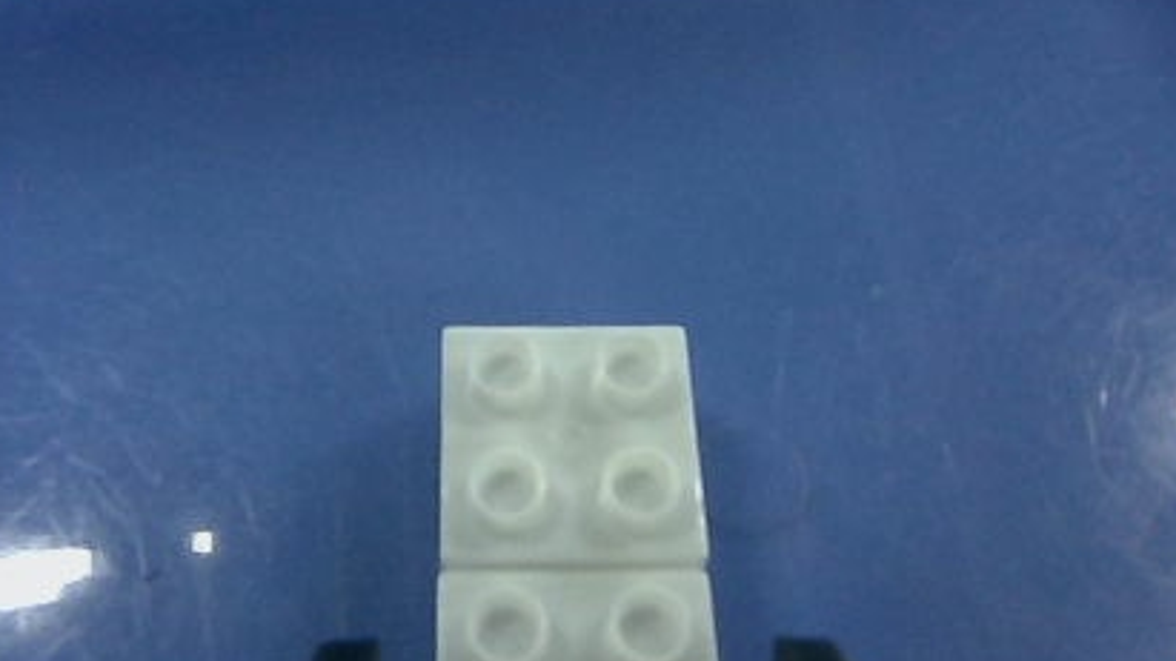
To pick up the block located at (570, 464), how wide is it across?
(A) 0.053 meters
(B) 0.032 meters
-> B
